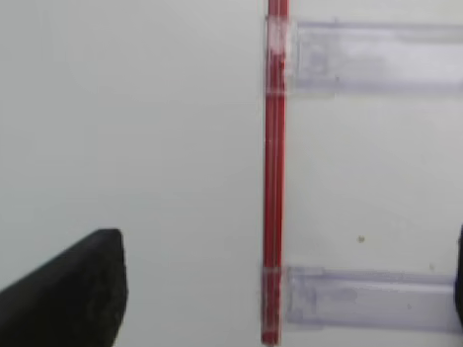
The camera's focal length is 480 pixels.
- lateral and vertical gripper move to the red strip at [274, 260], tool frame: left: 1 centimeter, down: 9 centimeters
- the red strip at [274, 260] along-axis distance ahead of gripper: 14 centimeters
